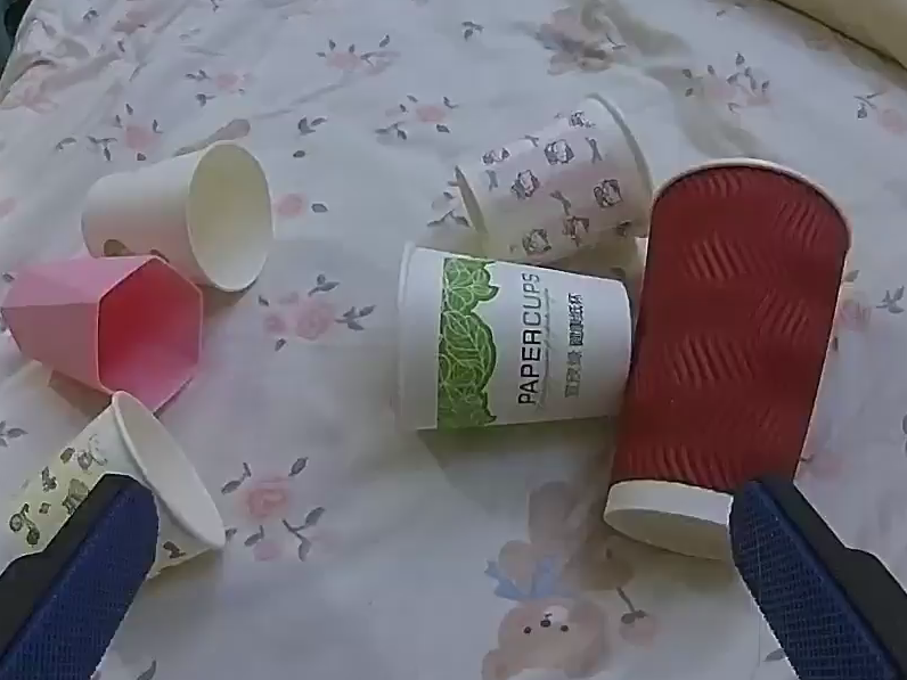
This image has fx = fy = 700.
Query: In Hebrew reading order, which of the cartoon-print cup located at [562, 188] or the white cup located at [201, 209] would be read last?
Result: the white cup
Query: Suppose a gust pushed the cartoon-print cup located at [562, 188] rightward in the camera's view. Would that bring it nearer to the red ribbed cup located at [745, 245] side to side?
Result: yes
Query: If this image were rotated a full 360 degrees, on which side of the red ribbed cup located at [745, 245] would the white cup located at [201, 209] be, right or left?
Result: left
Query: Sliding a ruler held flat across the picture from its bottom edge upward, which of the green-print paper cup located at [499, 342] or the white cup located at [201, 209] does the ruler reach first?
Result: the green-print paper cup
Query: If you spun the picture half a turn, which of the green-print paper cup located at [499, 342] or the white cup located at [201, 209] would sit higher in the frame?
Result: the green-print paper cup
